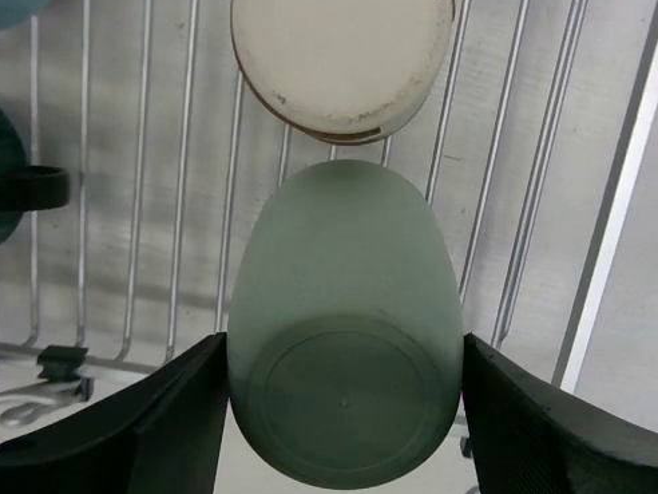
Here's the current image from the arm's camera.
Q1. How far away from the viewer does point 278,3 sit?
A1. ~15.5 cm

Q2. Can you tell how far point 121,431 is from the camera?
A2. ~7.8 cm

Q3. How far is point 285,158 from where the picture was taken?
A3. ~29.0 cm

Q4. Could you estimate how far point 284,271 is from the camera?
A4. ~12.7 cm

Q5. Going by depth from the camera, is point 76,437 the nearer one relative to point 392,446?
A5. yes

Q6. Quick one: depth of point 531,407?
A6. ~8.7 cm

